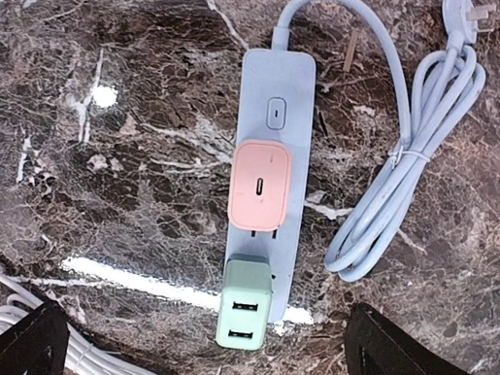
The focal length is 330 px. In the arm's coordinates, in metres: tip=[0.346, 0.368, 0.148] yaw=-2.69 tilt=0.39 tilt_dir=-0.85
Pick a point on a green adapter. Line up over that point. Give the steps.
Green adapter: pixel (247, 291)
Spot straight below the gripper: (228, 231)
Offset right in the image ≈ 0.012 m
Offset up in the image ≈ -0.018 m
Image right, in the arm's axes = (cos(yaw), sin(yaw)) = (cos(-2.69), sin(-2.69)) = (-0.900, -0.436)
Image up, in the arm's axes = (-sin(yaw), cos(yaw)) = (0.436, -0.900)
Move = offset right × image right + offset up × image up = 0.012 × (-0.900, -0.436) + (-0.018) × (0.436, -0.900) = (-0.019, 0.011) m
Goal = tip + move = (0.346, 0.368) + (-0.019, 0.011) = (0.327, 0.379) m
Distance to move = √((-0.019)² + 0.011²) = 0.022 m
Lined up before moving (within 0.02 m)? 0.022 ≥ 0.02, so no
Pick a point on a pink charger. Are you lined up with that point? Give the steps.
Pink charger: pixel (261, 161)
Spot straight below the gripper: (228, 231)
Offset right in the image ≈ 0.018 m
Offset up in the image ≈ 0.046 m
Image right, in the arm's axes = (cos(yaw), sin(yaw)) = (cos(-2.69), sin(-2.69)) = (-0.900, -0.436)
Image up, in the arm's axes = (-sin(yaw), cos(yaw)) = (0.436, -0.900)
Move = offset right × image right + offset up × image up = 0.018 × (-0.900, -0.436) + 0.046 × (0.436, -0.900) = (0.004, -0.049) m
Goal = tip + move = (0.346, 0.368) + (0.004, -0.049) = (0.350, 0.319) m
Distance to move = √(0.004² + (-0.049)²) = 0.049 m
Lined up (within 0.02 m)? 0.049 ≥ 0.02, so no
